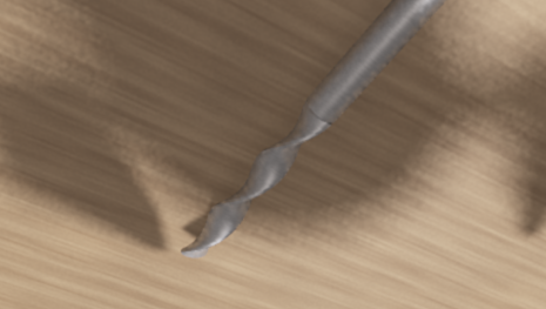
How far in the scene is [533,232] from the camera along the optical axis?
0.149m

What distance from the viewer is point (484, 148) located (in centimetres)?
13.5

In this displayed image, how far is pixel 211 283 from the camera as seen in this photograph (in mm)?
170

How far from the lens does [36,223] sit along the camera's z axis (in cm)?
16.1

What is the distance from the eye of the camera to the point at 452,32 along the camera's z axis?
4.67 inches

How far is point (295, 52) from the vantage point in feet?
0.411

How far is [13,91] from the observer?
0.138m

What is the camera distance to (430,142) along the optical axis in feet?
0.445

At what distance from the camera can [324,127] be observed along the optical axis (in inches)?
5.01
